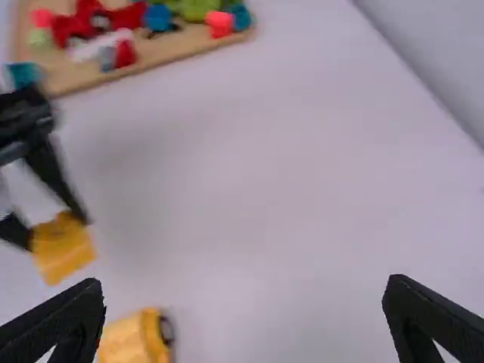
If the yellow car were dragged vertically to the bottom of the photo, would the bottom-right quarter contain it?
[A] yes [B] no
[B] no

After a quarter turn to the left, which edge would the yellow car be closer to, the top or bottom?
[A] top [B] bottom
[B] bottom

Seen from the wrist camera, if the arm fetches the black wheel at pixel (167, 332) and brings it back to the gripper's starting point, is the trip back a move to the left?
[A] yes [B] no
[B] no

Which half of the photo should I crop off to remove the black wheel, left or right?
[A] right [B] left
[B] left

